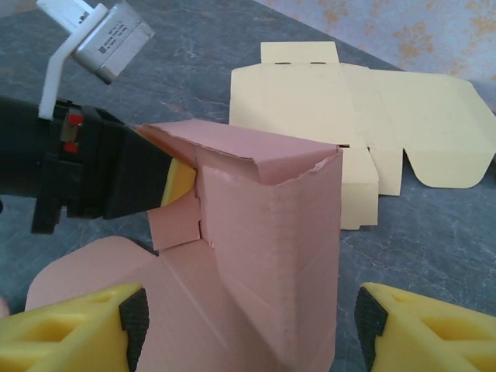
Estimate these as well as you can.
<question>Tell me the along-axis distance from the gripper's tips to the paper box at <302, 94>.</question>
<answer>28.6cm.</answer>
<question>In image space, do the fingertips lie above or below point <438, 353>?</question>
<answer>Above.</answer>
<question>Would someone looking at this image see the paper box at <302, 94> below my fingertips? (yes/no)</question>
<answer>No.</answer>
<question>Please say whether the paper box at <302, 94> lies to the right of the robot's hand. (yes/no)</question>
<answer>Yes.</answer>
